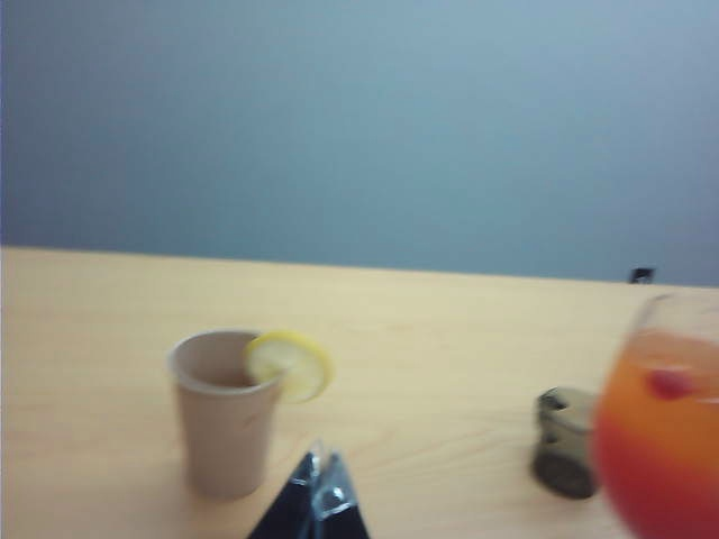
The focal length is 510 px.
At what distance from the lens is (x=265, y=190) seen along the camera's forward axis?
5.695 feet

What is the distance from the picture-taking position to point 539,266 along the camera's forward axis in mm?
2128

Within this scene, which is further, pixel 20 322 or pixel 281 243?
pixel 281 243

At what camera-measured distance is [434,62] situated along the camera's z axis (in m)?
1.67

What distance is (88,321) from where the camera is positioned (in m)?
0.53

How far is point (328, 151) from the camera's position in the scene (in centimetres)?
172.3

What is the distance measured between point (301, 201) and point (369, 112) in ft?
1.24

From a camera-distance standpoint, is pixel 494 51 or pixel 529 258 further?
pixel 529 258

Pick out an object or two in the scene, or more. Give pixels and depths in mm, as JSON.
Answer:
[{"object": "beige tumbler", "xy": [224, 410], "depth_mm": 298}]

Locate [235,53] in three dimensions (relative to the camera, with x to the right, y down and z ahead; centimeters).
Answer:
(-40.2, -65.4, 153.9)

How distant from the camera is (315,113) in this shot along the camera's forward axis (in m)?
1.66

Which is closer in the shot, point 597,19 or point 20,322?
point 20,322

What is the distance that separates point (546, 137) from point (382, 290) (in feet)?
4.69

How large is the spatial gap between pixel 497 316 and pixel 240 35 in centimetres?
126.7

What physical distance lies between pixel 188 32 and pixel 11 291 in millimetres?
1174

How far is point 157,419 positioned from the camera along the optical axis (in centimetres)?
40.3

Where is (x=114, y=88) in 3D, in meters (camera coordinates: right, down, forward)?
(-0.754, -0.541, 1.516)

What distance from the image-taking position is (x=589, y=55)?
1.77m
